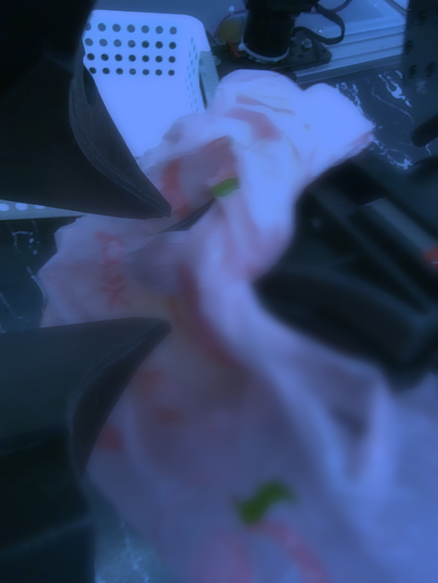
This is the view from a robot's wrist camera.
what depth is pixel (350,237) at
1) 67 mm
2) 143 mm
2)
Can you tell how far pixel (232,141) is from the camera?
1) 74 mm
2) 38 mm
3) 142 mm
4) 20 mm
3)
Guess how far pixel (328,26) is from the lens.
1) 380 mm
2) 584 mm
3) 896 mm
2)
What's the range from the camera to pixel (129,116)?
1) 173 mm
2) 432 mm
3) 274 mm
2)
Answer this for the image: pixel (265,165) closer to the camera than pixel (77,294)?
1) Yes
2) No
1)
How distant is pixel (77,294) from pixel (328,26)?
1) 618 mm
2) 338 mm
1)
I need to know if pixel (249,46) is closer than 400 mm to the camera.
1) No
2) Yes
1)
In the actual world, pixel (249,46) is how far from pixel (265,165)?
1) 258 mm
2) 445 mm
2)
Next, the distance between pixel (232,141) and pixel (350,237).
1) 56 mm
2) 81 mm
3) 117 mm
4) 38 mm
1)
